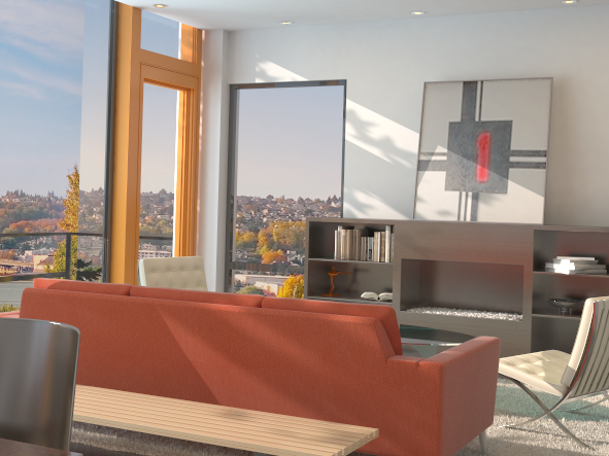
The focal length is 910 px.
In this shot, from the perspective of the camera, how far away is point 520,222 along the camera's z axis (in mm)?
8161

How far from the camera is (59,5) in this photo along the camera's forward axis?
803cm

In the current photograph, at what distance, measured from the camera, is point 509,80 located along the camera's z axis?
842 cm

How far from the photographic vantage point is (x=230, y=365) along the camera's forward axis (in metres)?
4.34

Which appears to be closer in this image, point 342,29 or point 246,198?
point 342,29

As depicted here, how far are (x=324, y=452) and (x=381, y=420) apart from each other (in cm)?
63

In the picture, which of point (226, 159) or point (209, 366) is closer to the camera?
point (209, 366)

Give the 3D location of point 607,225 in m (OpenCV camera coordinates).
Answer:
(2.69, -0.02, 8.20)

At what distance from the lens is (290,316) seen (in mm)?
4136

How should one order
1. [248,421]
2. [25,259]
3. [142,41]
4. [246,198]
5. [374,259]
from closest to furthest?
[248,421] < [25,259] < [374,259] < [142,41] < [246,198]

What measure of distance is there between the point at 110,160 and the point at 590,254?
14.8 ft

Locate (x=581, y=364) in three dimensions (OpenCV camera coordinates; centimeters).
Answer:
(148, 73, 497)

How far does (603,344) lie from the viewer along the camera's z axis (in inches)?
199

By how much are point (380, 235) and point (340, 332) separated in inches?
176

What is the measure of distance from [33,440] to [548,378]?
352 centimetres

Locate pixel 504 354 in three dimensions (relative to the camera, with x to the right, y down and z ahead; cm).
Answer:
(171, 108, 793)

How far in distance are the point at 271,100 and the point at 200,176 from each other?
115 centimetres

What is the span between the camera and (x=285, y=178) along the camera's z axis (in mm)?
9672

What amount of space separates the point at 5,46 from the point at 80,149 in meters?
1.27

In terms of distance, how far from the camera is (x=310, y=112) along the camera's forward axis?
954cm

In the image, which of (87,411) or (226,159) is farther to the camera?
(226,159)

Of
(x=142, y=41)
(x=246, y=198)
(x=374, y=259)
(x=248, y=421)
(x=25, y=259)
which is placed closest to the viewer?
(x=248, y=421)

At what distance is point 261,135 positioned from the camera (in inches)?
386
